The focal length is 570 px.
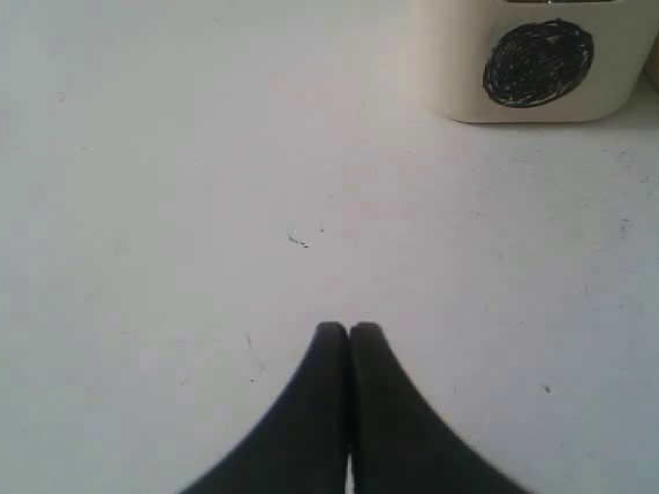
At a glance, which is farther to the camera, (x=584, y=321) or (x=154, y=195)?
(x=154, y=195)

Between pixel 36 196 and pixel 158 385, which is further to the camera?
pixel 36 196

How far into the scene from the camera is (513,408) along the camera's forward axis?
25.1 cm

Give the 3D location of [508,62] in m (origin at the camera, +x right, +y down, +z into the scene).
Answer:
(0.113, -0.116, 0.351)

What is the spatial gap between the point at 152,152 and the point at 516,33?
251 millimetres

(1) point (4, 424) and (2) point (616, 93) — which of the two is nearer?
(1) point (4, 424)

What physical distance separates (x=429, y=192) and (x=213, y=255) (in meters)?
0.136

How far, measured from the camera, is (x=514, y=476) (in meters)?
0.231

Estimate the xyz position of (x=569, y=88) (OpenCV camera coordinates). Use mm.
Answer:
(157, -104, 364)

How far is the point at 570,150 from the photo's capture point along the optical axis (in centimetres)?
37.3

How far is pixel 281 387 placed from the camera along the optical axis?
263 mm

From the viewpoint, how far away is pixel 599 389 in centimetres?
25.5

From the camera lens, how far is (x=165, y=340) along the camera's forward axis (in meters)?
0.284

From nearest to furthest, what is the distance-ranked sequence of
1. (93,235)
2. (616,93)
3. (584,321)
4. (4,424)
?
(4,424), (584,321), (93,235), (616,93)

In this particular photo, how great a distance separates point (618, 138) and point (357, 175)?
0.590 feet

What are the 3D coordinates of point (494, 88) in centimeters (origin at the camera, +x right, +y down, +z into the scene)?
(10.9, -10.5, 36.7)

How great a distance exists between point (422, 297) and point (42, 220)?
0.232 meters

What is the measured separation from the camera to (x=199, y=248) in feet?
1.072

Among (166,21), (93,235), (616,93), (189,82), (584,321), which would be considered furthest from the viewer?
(166,21)

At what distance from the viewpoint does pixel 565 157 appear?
1.208 ft

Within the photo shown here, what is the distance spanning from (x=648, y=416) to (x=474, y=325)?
81 mm

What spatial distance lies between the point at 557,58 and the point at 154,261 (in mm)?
271

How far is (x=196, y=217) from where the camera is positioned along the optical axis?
345 millimetres
